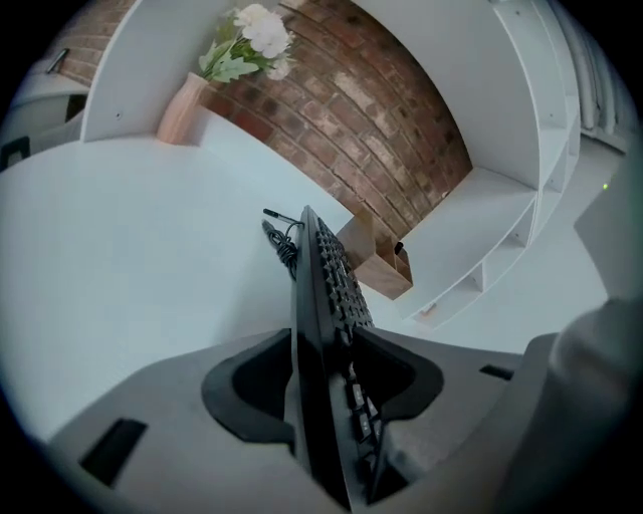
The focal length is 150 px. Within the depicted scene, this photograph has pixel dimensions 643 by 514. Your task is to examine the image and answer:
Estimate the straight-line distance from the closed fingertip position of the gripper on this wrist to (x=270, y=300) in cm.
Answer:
8.0

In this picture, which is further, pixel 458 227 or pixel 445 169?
pixel 445 169

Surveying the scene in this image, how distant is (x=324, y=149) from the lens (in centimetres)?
36.7

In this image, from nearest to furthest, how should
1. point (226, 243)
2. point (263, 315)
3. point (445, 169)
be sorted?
point (263, 315)
point (226, 243)
point (445, 169)

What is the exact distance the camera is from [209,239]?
0.148 metres

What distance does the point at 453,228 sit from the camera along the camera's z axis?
1.141ft

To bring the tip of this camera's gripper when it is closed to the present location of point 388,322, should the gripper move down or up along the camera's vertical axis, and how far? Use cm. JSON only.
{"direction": "down", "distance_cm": 9.4}

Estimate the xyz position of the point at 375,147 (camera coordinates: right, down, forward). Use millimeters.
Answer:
(152, -316, 373)

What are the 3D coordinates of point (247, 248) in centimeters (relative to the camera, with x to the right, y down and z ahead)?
(-9.4, -0.9, 17.9)

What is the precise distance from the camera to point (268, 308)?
15.0 centimetres

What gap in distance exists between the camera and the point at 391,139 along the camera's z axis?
359mm

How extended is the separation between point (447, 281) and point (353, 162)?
0.411 metres

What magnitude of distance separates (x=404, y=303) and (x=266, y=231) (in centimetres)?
38.5

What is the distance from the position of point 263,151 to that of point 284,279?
11.57 inches

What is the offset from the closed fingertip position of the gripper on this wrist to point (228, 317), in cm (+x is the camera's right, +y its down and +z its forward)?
(-9.2, 0.2, 0.7)

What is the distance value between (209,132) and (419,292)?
25.22 inches

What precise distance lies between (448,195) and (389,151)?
0.800ft

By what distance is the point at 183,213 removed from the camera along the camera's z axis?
0.138m

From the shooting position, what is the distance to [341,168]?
15.94 inches

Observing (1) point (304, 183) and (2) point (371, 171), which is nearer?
(1) point (304, 183)

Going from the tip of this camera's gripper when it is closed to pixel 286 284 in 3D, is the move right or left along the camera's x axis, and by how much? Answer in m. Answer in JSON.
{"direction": "left", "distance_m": 0.054}

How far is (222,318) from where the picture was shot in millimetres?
112

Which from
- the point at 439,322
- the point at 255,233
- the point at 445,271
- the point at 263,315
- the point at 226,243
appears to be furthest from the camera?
the point at 439,322

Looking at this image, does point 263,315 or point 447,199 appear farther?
point 447,199

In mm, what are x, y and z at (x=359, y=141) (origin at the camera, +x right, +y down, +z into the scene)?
(101, -322, 361)

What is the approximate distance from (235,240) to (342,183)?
1.205ft

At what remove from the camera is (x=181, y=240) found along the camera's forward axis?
12.3cm
